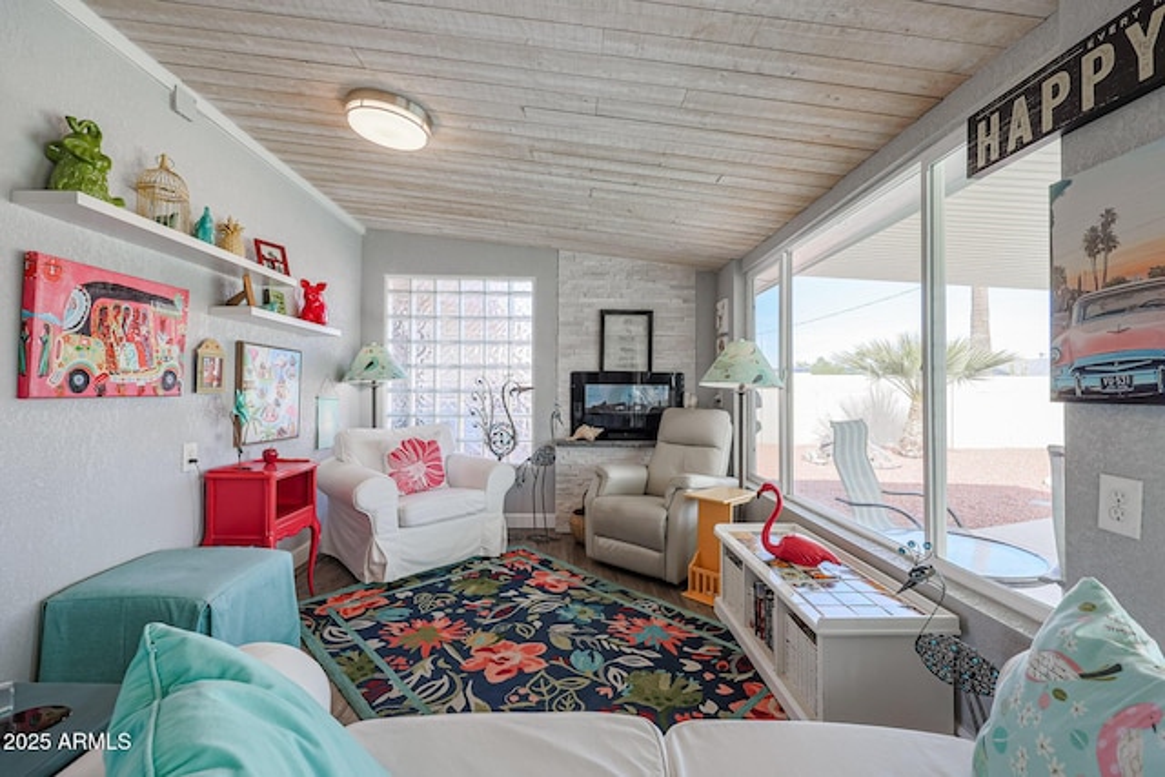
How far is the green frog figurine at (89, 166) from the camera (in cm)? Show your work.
Opposite edges: (64, 116), (124, 205)
Real size ~ 36.6 cm
Apparent size = sqrt((124 - 64)**2 + (205 - 116)**2) = 107 px
Focal length ~ 500 px
Distance from the camera = focal length * real size / apparent size = 500 * 36.6 / 107 = 171.0 cm
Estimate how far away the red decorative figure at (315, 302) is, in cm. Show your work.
Opposite edges: (313, 282), (313, 323)
Real size ~ 27.0 cm
Apparent size = 323 - 282 = 41 px
Distance from the camera = focal length * real size / apparent size = 500 * 27.0 / 41 = 329.3 cm
